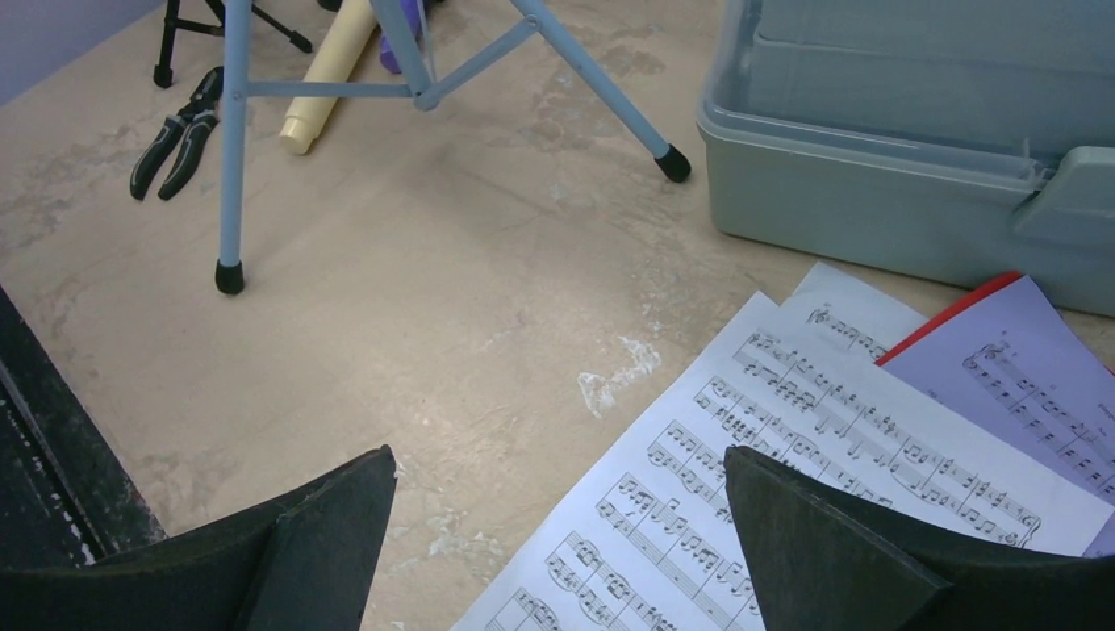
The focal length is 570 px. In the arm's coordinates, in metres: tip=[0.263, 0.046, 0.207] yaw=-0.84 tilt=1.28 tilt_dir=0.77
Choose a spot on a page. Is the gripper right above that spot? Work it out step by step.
Page: pixel (1005, 364)
Going straight down, the gripper lands at: (613, 569)
Error right in the picture ≈ 0.234 m
Error up in the picture ≈ 0.101 m
Picture right, in the arm's axes = (cos(yaw), sin(yaw)) = (cos(-0.84), sin(-0.84)) = (0.667, -0.745)
Picture up, in the arm's axes = (-sin(yaw), cos(yaw)) = (0.745, 0.667)
Move = error right · picture right + error up · picture up = 0.234 · (0.667, -0.745) + 0.101 · (0.745, 0.667) = (0.231, -0.107) m
New position = tip + move = (0.263, 0.046) + (0.231, -0.107) = (0.494, -0.061) m
Distance to move = √(0.231² + (-0.107)²) = 0.255 m
Lined up (within 0.02 m)? 0.255 ≥ 0.02, so no
